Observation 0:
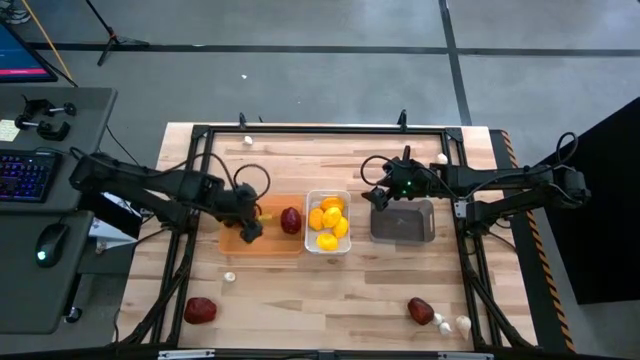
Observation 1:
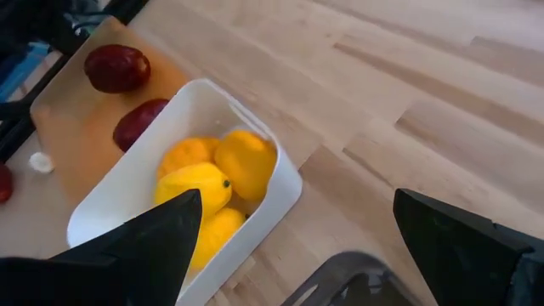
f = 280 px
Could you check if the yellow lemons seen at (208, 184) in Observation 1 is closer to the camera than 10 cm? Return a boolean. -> false
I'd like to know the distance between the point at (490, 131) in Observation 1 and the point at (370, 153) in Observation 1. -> Roughly 9.5 cm.
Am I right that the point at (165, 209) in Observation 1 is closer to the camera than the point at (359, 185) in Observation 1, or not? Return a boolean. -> true
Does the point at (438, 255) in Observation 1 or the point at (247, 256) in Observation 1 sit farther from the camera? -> Farther: the point at (247, 256) in Observation 1
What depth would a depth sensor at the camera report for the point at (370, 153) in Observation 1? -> About 25.6 cm.
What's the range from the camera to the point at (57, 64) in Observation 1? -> 53.7 cm, roughly.
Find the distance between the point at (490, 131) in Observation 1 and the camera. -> The depth is 22.4 cm.
